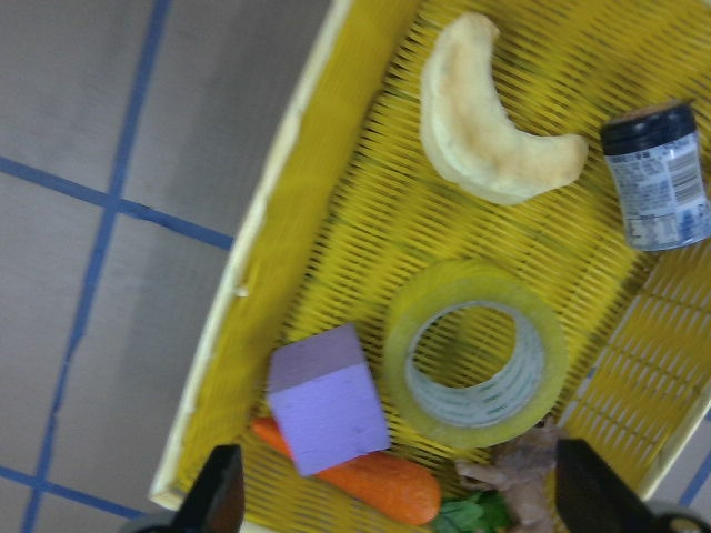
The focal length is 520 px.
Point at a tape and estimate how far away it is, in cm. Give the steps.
Pixel: (487, 413)
Edge pixels: (461, 447), (490, 265)
Size in pixels = sqrt((490 - 461)^2 + (447 - 265)^2) = 184 px
Actual size ≈ 11.5 cm
Depth = focal length * actual size / size in pixels = 520 * 11.5 / 184 = 32.5 cm
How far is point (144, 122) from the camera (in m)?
0.33
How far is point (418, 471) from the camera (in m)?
0.36
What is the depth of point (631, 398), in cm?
33.6
